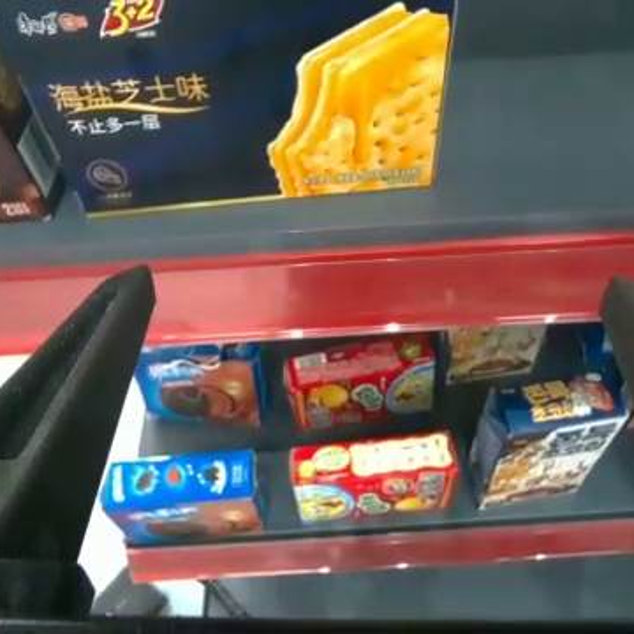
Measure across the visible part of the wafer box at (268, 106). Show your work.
True size ~ 14.2 cm
Edges: (34, 106), (441, 106)
Size in pixels = 441 - 34 = 407 px
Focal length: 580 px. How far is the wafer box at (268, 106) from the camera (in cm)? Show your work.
Depth = focal length * true size / size in pixels = 580 * 14.2 / 407 = 20.2 cm
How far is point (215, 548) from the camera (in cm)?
53.8
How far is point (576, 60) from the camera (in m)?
0.303
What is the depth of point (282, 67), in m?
0.191
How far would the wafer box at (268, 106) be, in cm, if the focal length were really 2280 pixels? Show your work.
Depth = focal length * true size / size in pixels = 2280 * 14.2 / 407 = 79.5 cm
